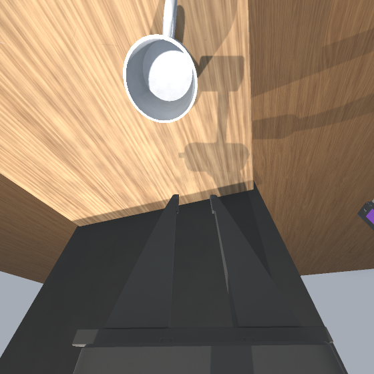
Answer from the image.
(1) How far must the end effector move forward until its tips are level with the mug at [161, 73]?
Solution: 8.3in
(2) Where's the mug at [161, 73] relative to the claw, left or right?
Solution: Left
